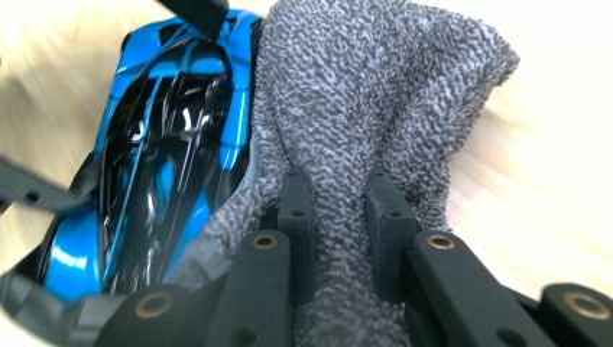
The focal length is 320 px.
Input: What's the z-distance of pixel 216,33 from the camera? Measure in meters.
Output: Roughly 0.134 meters.
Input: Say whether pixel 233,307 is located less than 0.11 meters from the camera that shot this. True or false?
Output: true
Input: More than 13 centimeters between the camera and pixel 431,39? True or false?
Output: false
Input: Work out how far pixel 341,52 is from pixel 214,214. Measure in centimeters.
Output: approx 5.7 centimeters
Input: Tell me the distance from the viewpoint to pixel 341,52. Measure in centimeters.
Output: Its depth is about 8.6 centimeters.
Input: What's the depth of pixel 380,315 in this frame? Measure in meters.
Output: About 0.068 meters.
